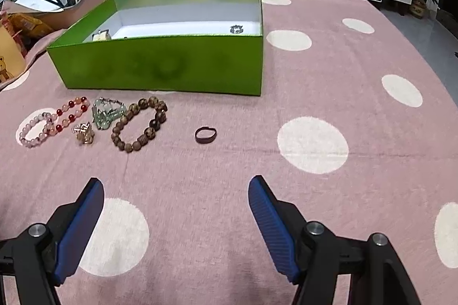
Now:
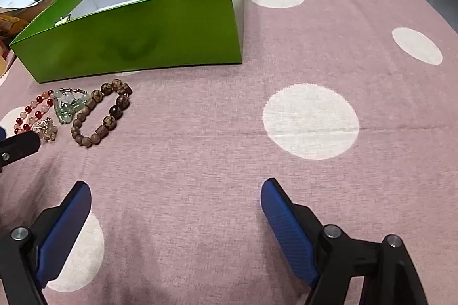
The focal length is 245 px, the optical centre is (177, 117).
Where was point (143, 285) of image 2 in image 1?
[185, 265]
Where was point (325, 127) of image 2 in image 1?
[323, 150]
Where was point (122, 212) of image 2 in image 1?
[165, 207]
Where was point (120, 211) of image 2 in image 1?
[163, 206]
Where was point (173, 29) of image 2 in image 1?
[211, 62]
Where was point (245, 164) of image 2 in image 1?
[264, 173]
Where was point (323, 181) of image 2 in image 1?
[321, 189]
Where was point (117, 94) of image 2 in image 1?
[153, 110]
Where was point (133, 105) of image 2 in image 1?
[169, 120]
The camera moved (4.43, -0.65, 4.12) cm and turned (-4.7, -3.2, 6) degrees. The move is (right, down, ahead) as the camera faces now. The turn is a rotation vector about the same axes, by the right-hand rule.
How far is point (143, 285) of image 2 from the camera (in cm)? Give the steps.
In image 1: (185, 265)
Lens distortion: too large to triangulate
Depth by eye: about 11.5 cm
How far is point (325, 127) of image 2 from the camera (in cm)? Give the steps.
In image 1: (323, 150)
Lens distortion: too large to triangulate
Depth by eye: about 14.6 cm
